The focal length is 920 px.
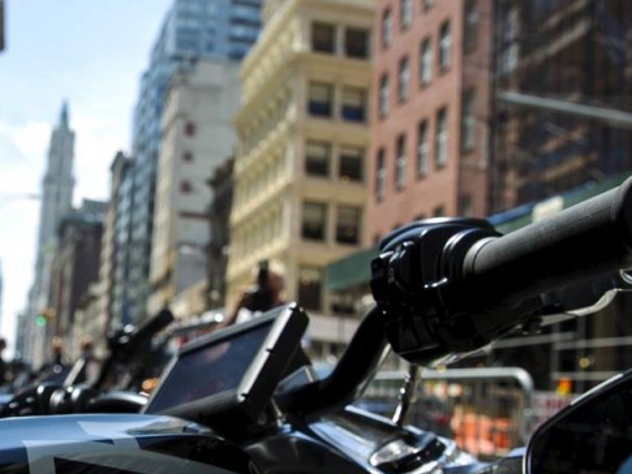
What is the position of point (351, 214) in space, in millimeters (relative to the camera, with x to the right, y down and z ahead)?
(1918, -1241, 53054)

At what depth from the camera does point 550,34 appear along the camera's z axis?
32.5 meters

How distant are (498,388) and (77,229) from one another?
4347mm

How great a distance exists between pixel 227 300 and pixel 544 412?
49.1 m

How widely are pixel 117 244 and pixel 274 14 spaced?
2061 inches

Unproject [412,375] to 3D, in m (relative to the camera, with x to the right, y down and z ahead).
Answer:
(0.14, 0.21, 1.38)

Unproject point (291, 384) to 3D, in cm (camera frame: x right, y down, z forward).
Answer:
(-4, 24, 149)

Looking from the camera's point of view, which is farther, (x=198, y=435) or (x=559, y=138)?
(x=559, y=138)

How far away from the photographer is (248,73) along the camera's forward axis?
6293cm

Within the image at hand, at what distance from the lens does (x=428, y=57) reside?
134ft

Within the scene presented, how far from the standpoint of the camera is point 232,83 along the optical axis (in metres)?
59.5

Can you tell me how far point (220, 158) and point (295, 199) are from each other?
41.8ft

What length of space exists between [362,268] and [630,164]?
9054mm

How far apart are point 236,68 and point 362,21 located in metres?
10.6

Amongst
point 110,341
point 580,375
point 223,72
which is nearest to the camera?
point 110,341

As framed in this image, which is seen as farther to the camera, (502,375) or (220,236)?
(220,236)

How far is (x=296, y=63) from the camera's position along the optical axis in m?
53.8

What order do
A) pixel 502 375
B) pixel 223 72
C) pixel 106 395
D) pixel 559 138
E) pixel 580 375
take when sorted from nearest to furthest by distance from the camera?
1. pixel 106 395
2. pixel 502 375
3. pixel 580 375
4. pixel 559 138
5. pixel 223 72

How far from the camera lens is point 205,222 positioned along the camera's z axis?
6189cm

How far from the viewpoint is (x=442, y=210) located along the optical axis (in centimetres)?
3656

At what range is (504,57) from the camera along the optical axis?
34713mm

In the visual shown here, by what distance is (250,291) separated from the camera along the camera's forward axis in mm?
5117

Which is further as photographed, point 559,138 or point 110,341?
point 559,138
